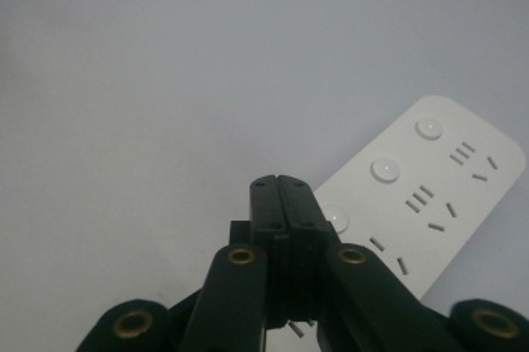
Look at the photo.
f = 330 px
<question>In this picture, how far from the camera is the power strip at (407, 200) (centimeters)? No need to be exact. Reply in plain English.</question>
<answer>Measured from the camera, the power strip at (407, 200) is 16 cm away.</answer>
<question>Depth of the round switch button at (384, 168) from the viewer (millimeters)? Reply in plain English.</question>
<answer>The round switch button at (384, 168) sits 170 mm from the camera.</answer>
